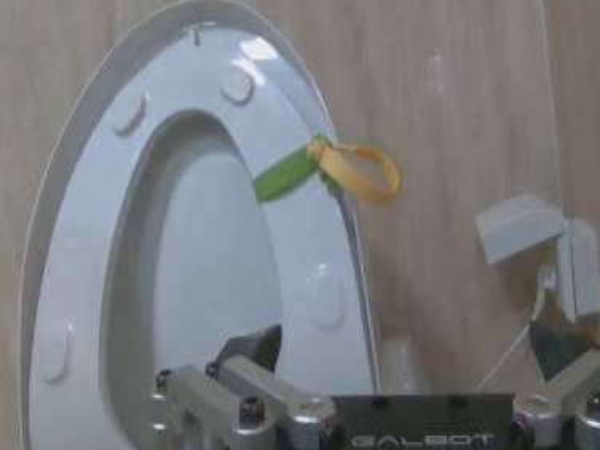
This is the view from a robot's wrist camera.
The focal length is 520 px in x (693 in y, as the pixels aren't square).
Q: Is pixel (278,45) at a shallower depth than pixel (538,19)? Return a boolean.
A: true
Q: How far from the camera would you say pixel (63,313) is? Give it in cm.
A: 60.0cm
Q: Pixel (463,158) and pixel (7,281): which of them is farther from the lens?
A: pixel (7,281)
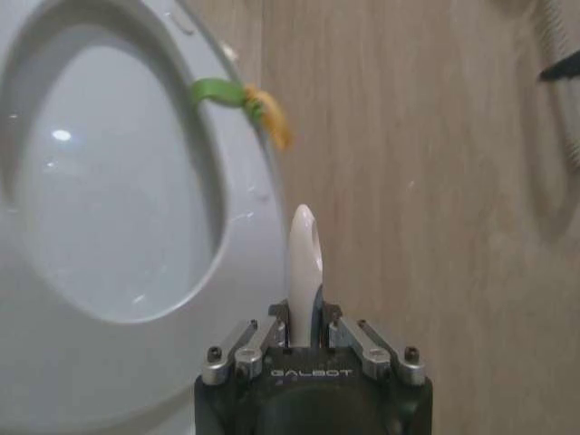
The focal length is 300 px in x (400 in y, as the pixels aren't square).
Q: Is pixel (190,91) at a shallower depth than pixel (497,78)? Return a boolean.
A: true
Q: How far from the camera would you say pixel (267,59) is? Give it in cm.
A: 97.6cm
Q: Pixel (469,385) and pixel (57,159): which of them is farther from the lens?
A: pixel (469,385)
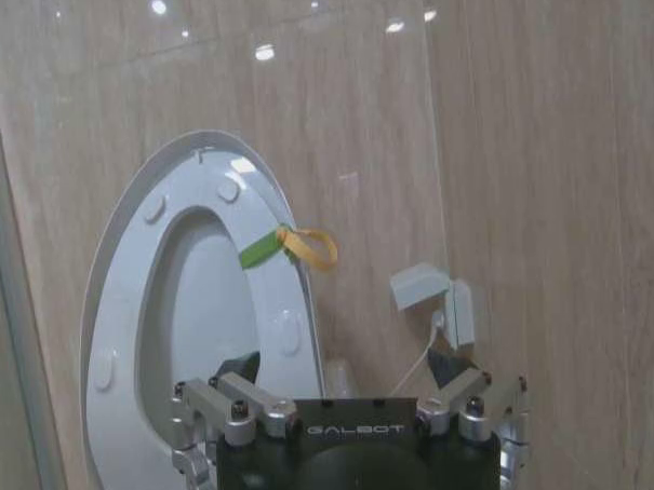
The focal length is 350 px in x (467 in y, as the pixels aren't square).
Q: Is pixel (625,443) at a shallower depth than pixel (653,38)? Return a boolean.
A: false
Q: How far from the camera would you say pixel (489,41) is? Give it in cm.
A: 51.3cm
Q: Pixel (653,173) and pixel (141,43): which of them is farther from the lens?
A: pixel (141,43)
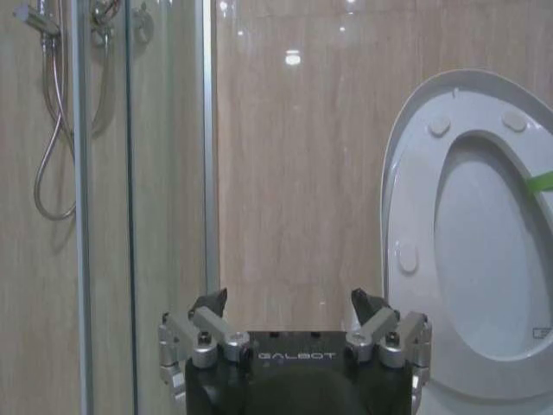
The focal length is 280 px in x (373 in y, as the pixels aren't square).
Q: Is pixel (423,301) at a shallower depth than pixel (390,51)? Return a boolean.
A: true
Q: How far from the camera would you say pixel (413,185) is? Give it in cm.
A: 51.4cm
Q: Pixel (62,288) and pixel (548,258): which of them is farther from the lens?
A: pixel (62,288)
